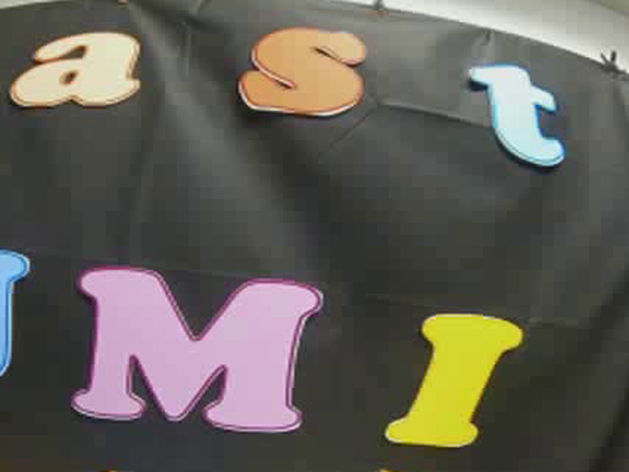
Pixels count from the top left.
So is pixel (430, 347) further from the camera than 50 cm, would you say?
Yes.
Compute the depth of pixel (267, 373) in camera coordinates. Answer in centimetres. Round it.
Around 68 cm.
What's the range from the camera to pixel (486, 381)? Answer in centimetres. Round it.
Around 72 cm.
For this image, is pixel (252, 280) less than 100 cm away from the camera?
Yes.
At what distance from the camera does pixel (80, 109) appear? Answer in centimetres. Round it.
Around 67 cm.
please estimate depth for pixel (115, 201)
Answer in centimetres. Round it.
Around 67 cm.
